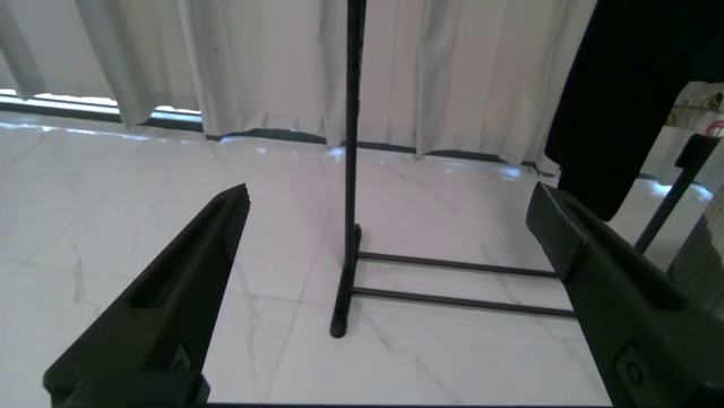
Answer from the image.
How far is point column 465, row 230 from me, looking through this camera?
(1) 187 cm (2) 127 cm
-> (2) 127 cm
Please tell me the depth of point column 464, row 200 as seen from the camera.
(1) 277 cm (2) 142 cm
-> (2) 142 cm
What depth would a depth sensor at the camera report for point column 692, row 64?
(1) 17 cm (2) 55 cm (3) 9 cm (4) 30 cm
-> (2) 55 cm
